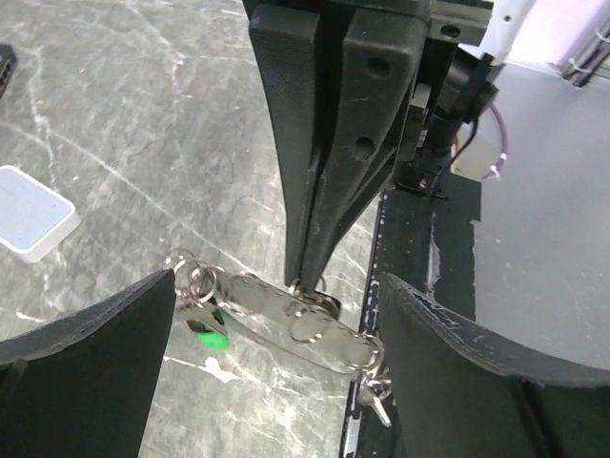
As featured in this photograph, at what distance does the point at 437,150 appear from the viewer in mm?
539

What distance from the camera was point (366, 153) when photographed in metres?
0.152

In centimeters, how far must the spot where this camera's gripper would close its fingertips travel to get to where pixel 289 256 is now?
3.7

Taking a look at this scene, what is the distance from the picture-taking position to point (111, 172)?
1.546 ft

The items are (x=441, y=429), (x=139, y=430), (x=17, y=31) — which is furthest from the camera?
(x=17, y=31)

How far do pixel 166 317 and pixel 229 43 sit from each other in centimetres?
59.7

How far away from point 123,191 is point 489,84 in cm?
43.2

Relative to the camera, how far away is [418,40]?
117 millimetres

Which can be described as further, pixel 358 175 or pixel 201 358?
pixel 201 358

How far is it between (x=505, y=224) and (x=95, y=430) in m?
0.521

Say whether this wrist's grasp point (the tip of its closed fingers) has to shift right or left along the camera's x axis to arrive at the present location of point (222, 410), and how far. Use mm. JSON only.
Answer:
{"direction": "left", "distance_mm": 62}

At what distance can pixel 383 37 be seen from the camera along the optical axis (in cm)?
11.7

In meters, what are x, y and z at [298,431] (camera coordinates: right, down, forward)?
(-0.006, 0.177, 0.356)

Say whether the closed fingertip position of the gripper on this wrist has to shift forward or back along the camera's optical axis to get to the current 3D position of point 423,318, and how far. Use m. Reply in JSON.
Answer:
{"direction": "back", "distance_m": 0.049}

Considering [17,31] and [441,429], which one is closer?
[441,429]

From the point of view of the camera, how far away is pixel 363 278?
448 mm

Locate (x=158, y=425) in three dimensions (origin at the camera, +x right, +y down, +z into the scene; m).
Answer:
(-0.124, 0.166, 0.342)

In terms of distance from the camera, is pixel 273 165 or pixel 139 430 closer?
pixel 139 430

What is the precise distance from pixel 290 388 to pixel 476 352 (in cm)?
32.3

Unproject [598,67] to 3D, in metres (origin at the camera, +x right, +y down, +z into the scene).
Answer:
(0.485, -0.268, 0.691)

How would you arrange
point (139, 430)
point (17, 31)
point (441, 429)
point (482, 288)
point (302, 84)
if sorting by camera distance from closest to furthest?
point (441, 429), point (139, 430), point (302, 84), point (482, 288), point (17, 31)

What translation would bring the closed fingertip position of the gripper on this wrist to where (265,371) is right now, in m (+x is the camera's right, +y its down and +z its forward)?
(-0.026, 0.114, 0.230)

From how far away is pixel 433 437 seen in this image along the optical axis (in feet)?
0.302

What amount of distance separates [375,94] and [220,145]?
0.412 m

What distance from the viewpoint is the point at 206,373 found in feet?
1.211

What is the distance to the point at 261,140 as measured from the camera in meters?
0.534

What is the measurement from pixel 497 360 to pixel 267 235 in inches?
15.43
